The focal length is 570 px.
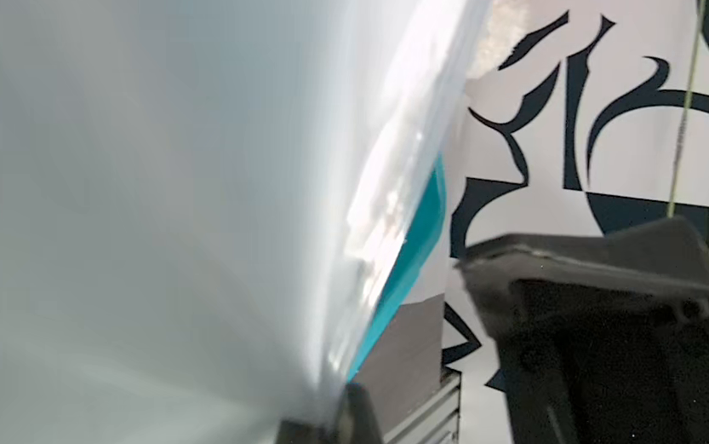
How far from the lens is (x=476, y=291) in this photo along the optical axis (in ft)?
0.56

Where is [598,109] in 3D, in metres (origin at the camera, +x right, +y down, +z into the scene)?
(0.304, -0.136, 0.725)

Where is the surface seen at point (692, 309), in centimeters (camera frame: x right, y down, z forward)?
(9.1, 2.0, 17.0)

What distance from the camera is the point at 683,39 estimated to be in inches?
26.51

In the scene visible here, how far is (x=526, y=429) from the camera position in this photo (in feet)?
0.61

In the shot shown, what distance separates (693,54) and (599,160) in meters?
0.15

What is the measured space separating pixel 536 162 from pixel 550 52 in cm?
13.7

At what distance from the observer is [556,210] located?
766 mm

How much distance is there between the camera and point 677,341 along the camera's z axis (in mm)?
170

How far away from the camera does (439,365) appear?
0.81 meters

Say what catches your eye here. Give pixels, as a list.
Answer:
- frosted zip-top bag (14, 48)

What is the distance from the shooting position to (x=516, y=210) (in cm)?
79.0

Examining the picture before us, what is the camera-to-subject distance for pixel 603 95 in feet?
2.36
